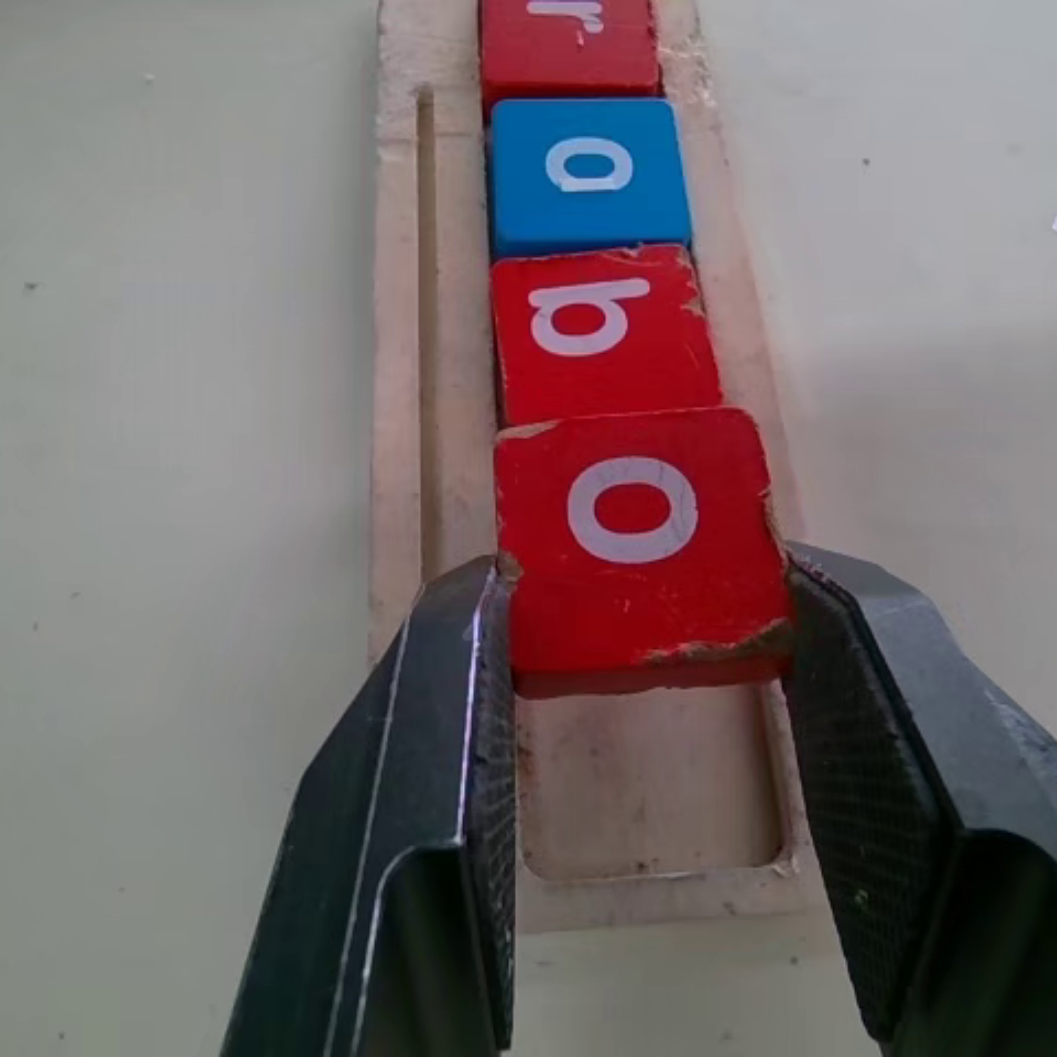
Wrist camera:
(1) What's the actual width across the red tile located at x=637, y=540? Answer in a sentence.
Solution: The red tile located at x=637, y=540 is approximately 3 cm in width.
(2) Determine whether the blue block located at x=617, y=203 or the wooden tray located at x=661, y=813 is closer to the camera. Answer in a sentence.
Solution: Of the blue block located at x=617, y=203 and the wooden tray located at x=661, y=813, the lower depth value goes to the wooden tray.
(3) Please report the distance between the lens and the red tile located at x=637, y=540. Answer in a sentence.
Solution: The camera is separated from the red tile located at x=637, y=540 by 10 cm.
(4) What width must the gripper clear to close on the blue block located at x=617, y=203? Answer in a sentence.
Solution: The estimated width of the blue block located at x=617, y=203 is 3 cm.
